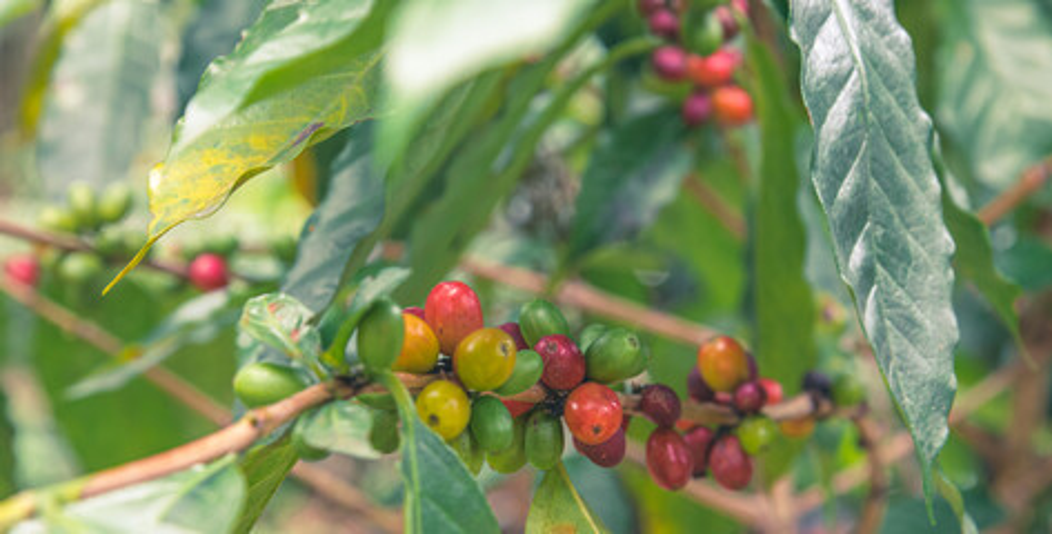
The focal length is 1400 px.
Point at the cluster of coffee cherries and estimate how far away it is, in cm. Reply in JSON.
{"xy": [510, 379], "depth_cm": 28.9}
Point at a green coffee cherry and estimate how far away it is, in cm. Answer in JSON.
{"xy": [381, 334], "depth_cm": 26.8}
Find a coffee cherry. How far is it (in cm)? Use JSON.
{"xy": [452, 314], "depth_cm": 30.0}
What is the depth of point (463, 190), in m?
0.398
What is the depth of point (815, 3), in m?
0.303
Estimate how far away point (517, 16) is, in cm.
20.2
